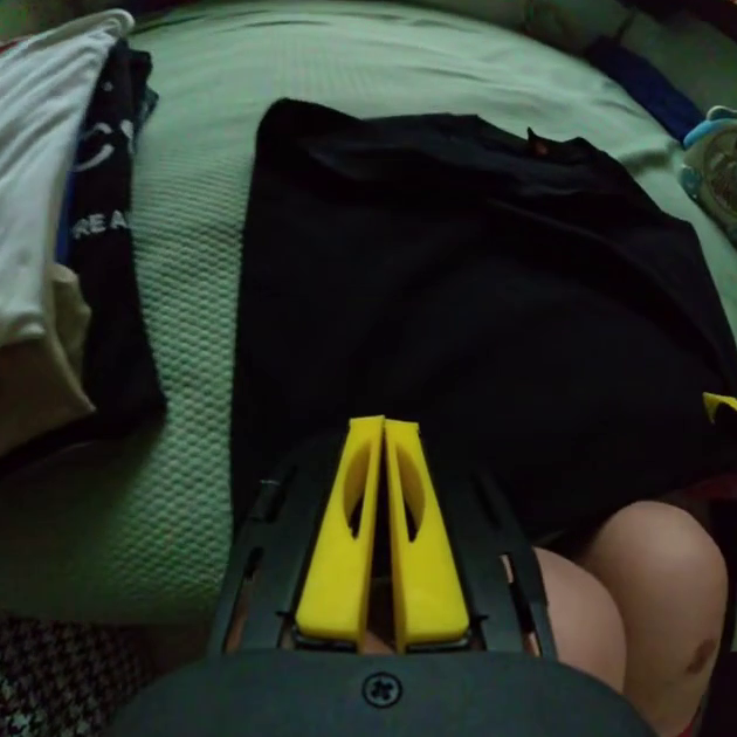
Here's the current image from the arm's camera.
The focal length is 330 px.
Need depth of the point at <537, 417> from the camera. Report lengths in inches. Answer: Close to 9.7in.
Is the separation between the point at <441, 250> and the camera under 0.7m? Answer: yes
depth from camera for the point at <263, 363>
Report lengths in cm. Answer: 23.7cm, roughly.
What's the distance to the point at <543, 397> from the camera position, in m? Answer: Looks like 0.254m.
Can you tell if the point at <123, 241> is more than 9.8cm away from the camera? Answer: yes
